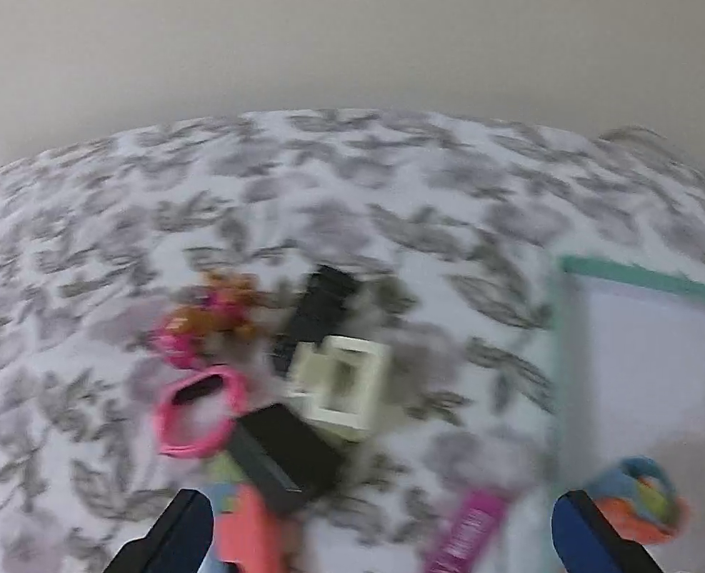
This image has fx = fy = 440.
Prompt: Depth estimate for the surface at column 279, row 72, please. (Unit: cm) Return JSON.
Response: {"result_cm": 47.3}

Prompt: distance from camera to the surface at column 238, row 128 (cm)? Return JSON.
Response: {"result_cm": 46.2}

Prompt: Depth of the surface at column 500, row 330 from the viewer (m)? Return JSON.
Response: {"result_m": 0.270}

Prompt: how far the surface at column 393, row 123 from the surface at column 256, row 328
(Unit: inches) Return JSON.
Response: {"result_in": 10.5}

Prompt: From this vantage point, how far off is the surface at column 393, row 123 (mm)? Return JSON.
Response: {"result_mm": 429}

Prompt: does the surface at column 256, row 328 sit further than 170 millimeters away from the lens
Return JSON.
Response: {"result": true}

